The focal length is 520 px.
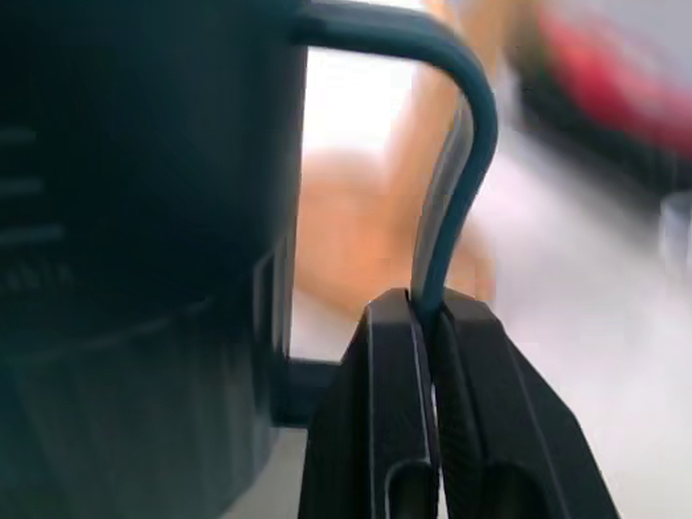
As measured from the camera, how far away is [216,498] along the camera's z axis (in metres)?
0.09

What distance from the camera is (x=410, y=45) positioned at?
64mm

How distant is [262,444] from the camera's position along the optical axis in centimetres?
9.6

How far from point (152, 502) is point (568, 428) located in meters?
0.07

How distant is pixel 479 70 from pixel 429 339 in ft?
0.13

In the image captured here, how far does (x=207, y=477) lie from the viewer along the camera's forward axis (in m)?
0.09

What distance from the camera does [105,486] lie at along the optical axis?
0.08 meters

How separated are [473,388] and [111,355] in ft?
0.15

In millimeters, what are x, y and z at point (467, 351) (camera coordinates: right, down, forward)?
(16, 12, 69)

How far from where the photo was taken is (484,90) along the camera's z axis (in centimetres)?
6.6

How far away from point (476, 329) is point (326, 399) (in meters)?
0.02

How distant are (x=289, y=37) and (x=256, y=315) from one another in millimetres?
38

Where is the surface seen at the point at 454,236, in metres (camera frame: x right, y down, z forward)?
(0.016, -0.003, 0.077)

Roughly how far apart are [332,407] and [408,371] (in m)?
0.01

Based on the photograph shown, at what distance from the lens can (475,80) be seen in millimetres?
65

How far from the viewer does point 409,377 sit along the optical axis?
2.57 inches

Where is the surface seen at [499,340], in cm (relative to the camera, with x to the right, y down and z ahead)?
(2.1, 1.1, 7.1)

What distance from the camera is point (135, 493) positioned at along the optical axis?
0.262 ft
